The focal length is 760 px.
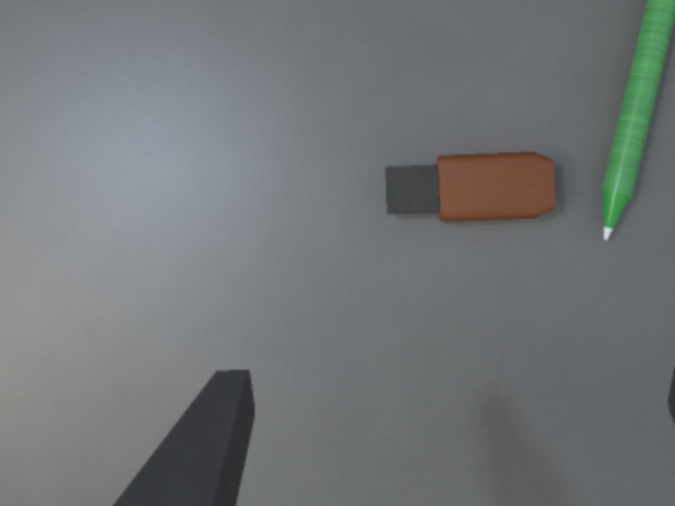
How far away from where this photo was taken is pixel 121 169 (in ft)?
0.854

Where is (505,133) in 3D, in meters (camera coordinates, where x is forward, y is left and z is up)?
(0.248, -0.055, 0.039)

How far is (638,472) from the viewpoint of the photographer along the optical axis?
0.244 metres

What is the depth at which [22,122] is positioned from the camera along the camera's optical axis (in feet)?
0.865

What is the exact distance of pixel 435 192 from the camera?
240mm

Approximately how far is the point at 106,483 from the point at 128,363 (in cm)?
4.0

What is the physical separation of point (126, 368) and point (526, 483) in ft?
0.449

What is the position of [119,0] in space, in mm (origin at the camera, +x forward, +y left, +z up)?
(261, 73, 85)

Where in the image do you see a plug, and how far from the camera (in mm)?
[474,187], 238 mm

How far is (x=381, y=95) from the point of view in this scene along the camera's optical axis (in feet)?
0.827

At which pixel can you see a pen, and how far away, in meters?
(641, 92), 0.235 meters

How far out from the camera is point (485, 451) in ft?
0.816

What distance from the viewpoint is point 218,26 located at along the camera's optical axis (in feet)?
0.844

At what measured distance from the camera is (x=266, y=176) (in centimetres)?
25.6

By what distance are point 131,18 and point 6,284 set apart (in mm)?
98
